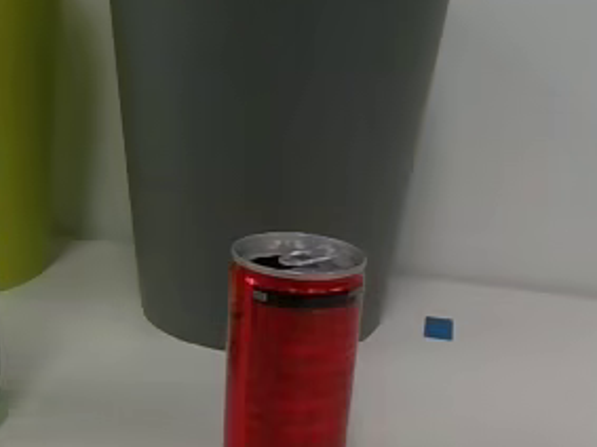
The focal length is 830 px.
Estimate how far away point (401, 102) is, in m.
0.459
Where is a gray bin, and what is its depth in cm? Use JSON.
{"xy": [241, 76], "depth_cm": 41.3}
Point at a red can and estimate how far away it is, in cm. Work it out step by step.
Location: (294, 321)
Edge pixels: (229, 368), (353, 373)
Span in the image = √((353 - 229)² + (373 - 368)²) = 124 px
Physical span ≈ 5.0 cm
Depth = focal length · physical span / span in the image = 830 · 5.0 / 124 = 33.5 cm
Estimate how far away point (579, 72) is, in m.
0.587
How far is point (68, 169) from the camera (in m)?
0.632
